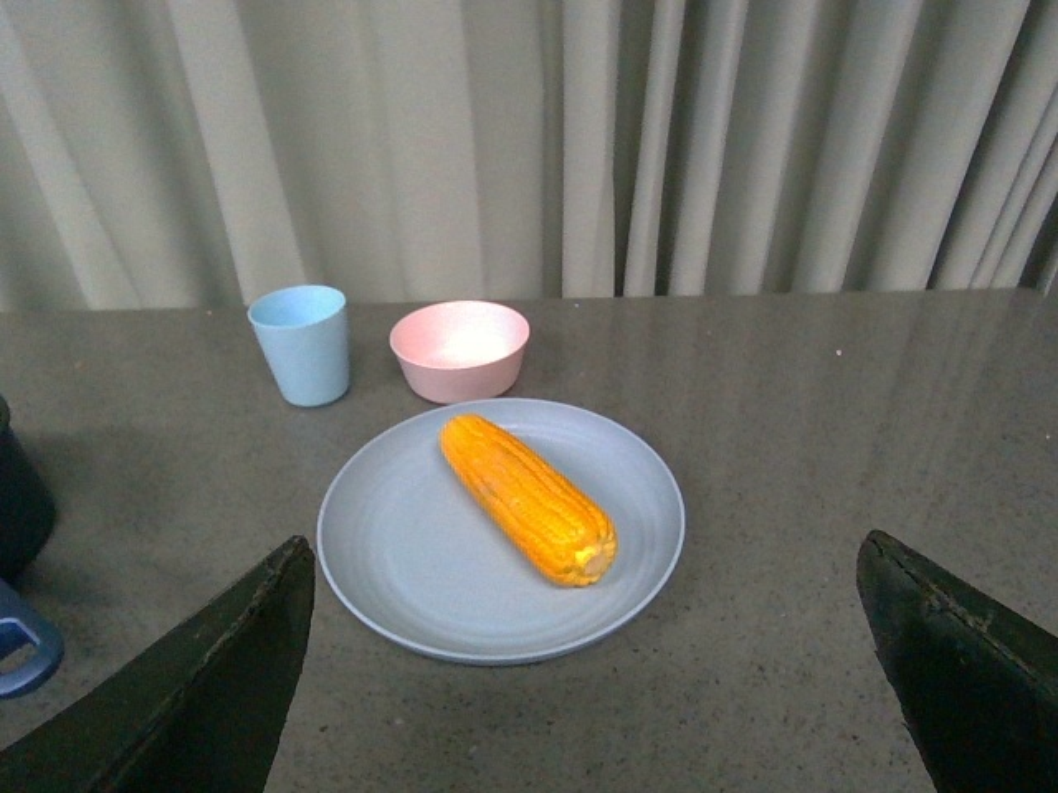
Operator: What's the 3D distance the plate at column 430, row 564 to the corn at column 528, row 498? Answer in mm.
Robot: 73 millimeters
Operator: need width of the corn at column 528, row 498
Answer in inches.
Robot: 1.9 inches
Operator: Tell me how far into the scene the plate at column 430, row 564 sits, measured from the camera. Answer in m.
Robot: 0.399 meters
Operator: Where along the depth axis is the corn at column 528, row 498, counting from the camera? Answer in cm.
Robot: 38.7 centimeters
